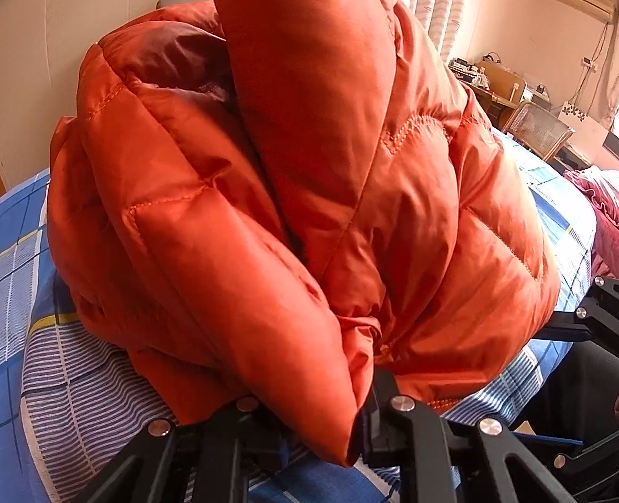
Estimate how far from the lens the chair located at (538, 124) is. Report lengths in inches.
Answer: Depth: 48.8in.
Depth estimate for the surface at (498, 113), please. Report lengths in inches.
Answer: I'd estimate 65.5in.
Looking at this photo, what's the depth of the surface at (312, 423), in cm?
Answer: Roughly 6.1cm.
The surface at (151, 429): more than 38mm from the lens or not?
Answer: yes
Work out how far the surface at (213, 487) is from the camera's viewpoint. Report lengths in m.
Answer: Approximately 0.044m.
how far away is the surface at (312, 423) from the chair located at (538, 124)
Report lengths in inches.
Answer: Around 78.3in, point to point.
